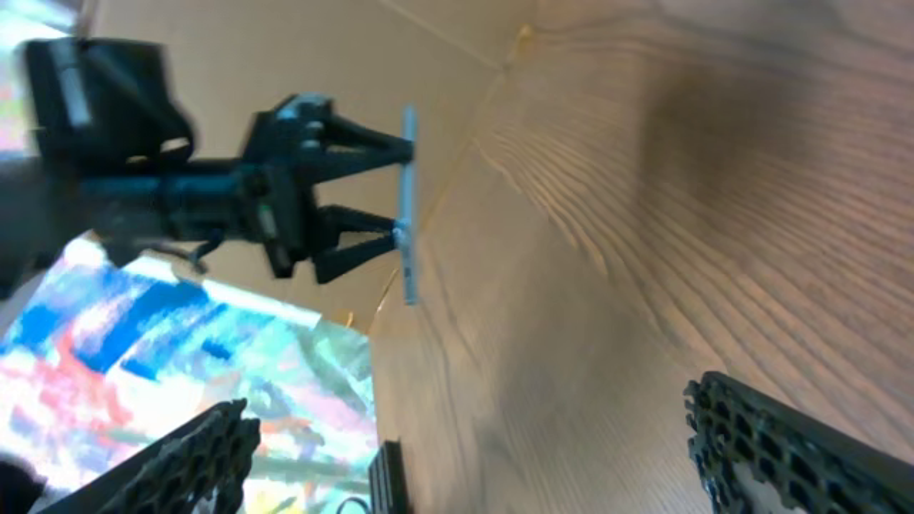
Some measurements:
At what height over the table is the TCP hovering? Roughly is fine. The tips are 23cm up.
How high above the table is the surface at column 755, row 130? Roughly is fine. Its height is 0cm.
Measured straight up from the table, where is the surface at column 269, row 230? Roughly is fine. Its height is 27cm.
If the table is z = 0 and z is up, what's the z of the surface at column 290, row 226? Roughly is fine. Its height is 26cm.
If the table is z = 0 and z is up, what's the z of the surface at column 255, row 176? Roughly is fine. It's 29cm up.
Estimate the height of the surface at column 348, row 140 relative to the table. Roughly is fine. Its height is 25cm.
